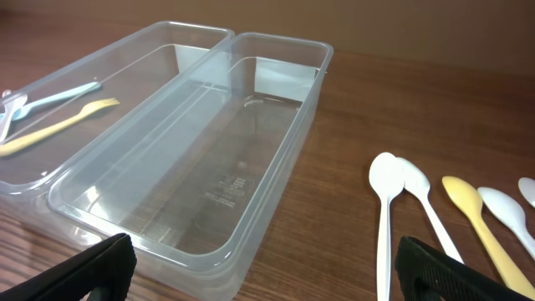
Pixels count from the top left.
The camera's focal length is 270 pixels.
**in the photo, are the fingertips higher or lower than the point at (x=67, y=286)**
Higher

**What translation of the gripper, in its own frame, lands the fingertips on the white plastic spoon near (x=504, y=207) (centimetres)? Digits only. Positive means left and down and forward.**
[-24.5, 9.8, 15.6]

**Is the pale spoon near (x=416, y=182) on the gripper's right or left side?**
right

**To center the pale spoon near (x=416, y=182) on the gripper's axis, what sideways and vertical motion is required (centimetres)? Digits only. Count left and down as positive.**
[-16.7, 8.6]

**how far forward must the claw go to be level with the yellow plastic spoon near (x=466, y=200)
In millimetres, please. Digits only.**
163

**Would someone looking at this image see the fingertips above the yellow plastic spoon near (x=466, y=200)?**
Nope

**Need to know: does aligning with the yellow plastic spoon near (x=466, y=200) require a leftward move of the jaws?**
Nope

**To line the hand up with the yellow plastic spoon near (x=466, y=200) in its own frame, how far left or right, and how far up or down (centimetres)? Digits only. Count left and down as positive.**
[-21.0, 9.3]

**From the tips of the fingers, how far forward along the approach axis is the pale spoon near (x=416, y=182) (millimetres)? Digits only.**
186

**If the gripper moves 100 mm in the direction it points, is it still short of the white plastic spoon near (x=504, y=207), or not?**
Yep

